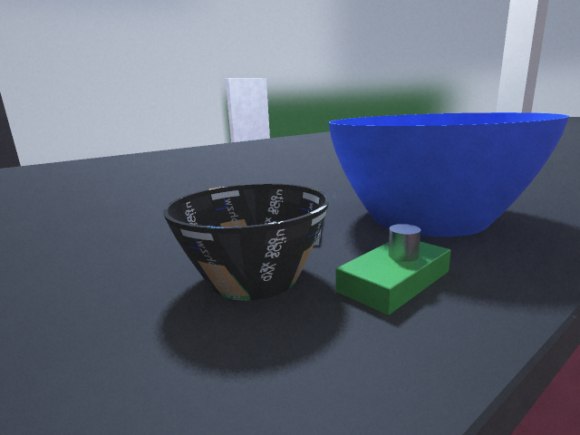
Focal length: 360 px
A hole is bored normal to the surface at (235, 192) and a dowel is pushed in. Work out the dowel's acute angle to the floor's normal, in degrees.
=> 75°
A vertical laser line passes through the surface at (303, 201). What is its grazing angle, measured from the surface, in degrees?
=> 18°
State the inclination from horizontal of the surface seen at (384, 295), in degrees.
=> 90°
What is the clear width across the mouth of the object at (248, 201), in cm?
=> 9 cm
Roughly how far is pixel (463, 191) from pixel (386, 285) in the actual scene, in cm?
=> 10 cm
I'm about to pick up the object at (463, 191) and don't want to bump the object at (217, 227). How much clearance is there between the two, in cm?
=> 5 cm
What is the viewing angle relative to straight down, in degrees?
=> 72°
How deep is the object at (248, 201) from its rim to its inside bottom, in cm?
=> 4 cm
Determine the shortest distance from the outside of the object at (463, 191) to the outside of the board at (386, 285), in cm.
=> 3 cm
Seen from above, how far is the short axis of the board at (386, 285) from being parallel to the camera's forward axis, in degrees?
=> 42°
